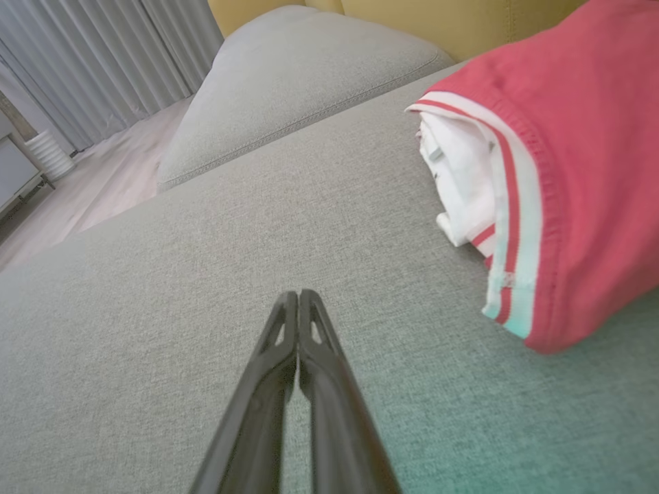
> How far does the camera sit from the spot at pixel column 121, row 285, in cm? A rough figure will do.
Depth: 24 centimeters.
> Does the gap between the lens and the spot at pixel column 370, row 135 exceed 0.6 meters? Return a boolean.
False
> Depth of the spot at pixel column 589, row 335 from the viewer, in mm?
Roughly 126 millimeters from the viewpoint.
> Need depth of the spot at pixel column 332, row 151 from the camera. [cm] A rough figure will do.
The spot at pixel column 332, row 151 sits about 29 centimeters away.
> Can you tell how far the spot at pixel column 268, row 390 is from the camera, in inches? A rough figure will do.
Roughly 3 inches from the viewpoint.
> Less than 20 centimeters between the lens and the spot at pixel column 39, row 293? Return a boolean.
False
